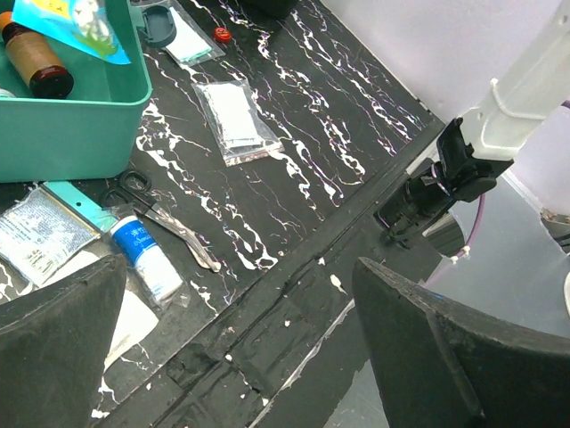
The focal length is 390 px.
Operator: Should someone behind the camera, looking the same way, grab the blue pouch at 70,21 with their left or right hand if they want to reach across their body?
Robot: right
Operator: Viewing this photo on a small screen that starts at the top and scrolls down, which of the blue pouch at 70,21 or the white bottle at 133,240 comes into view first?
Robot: the blue pouch
